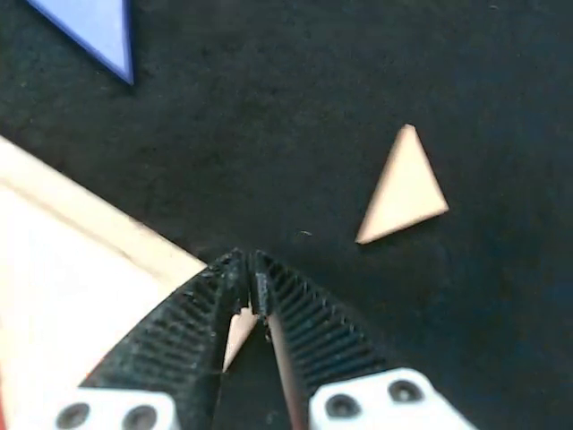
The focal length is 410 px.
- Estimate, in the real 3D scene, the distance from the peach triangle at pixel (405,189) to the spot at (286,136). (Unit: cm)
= 4.9
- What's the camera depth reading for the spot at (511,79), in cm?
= 16.8
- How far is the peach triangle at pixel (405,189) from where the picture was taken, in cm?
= 15.3
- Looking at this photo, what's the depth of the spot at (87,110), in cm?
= 14.3
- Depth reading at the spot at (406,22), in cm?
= 16.4
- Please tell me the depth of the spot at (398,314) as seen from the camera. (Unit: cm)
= 14.9
